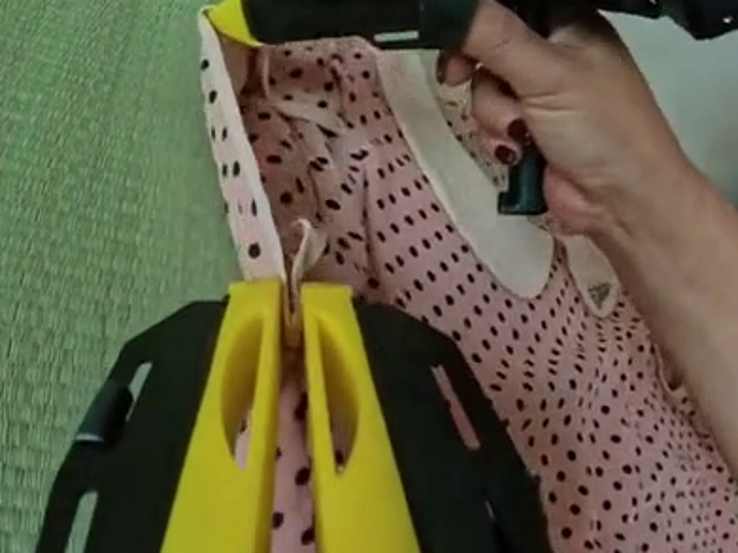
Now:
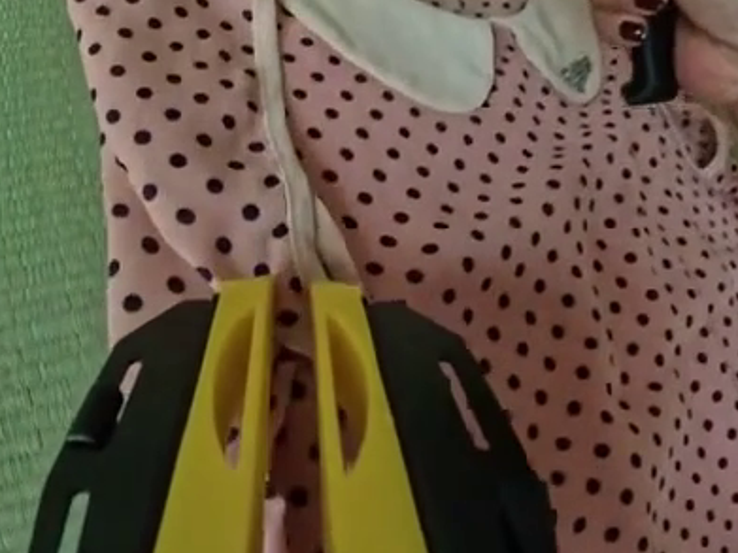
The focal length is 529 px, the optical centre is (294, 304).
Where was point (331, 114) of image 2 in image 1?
[441, 267]
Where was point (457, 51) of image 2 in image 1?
[527, 251]
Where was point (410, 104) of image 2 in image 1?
[491, 280]
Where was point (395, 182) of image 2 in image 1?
[475, 332]
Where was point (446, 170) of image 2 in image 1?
[506, 336]
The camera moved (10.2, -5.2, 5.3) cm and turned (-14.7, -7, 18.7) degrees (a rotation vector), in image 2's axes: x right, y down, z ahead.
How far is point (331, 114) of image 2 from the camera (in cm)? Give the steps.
Same point in image 1: (441, 267)
Lens distortion: small
With the camera's turn undone = (441, 267) rotated by (14.7, 7, -18.7) degrees = (479, 60)
Parallax in x = 479 - 331 = 148 px
Pixels from centre = 479 - 294 = 185 px
Depth = (focal length * move right - pixels from centre * move ahead) / parallax = (529 * 10.2 - 185 * 5.3) / 148 = (5395.8 - 980.5) / 148 = 4415.3 / 148 = 29.8 cm
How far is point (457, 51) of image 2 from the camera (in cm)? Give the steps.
Same point in image 1: (527, 251)
Lens distortion: too large to triangulate
Estimated depth: about 32.9 cm
